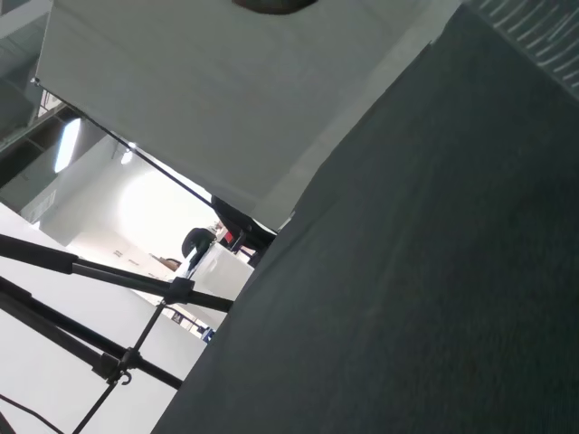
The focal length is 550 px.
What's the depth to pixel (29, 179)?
It's 624.5 cm away.

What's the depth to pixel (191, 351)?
It's 229.4 cm away.

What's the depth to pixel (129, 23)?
It's 173.2 cm away.

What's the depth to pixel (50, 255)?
It's 80.5 cm away.

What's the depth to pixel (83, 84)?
It's 196.4 cm away.

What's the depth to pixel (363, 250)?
It's 34.6 cm away.

